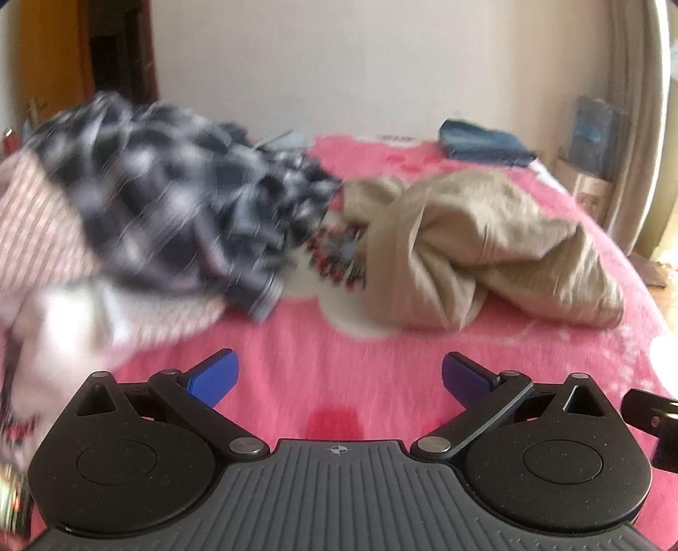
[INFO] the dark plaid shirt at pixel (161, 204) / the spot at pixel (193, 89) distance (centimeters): 176.8
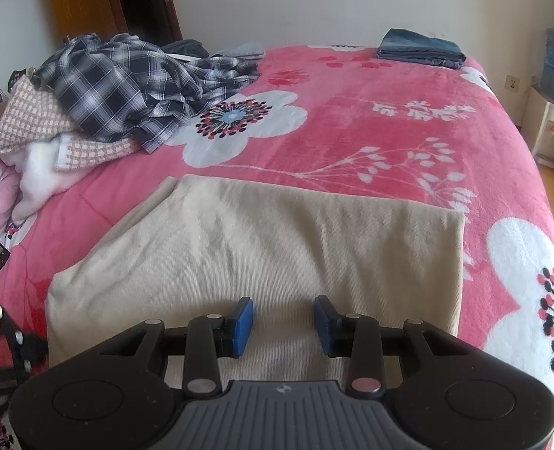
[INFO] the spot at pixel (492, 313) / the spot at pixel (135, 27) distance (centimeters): 316.2
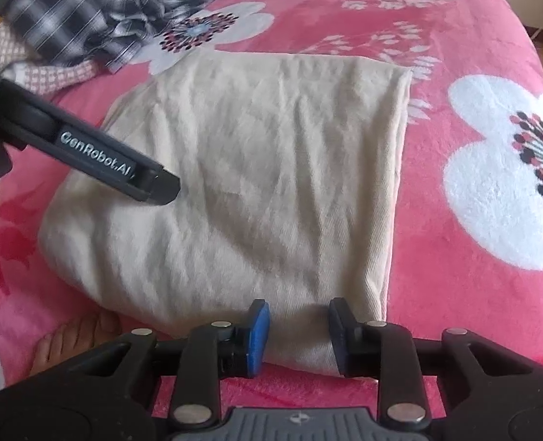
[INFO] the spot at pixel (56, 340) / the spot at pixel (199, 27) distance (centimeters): 47.2
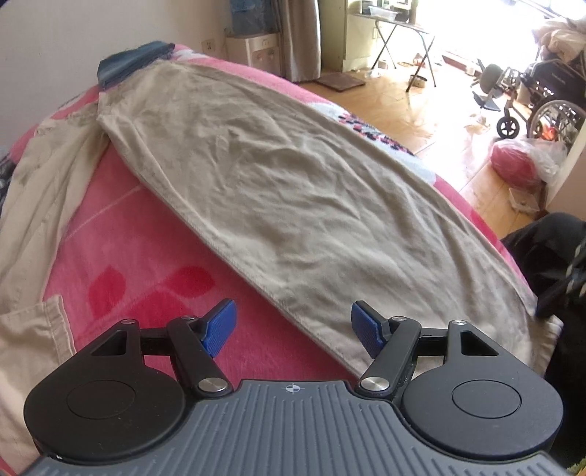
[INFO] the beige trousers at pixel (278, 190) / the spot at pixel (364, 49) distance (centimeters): 201.1
